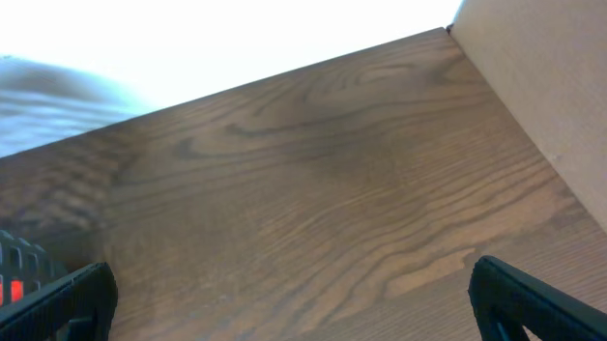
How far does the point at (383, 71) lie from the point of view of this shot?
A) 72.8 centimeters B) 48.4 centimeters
B
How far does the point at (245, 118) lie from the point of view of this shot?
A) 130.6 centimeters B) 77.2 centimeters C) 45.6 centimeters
C
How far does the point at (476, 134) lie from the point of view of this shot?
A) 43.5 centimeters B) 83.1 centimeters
A
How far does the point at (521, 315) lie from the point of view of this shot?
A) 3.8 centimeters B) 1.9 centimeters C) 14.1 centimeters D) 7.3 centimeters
D
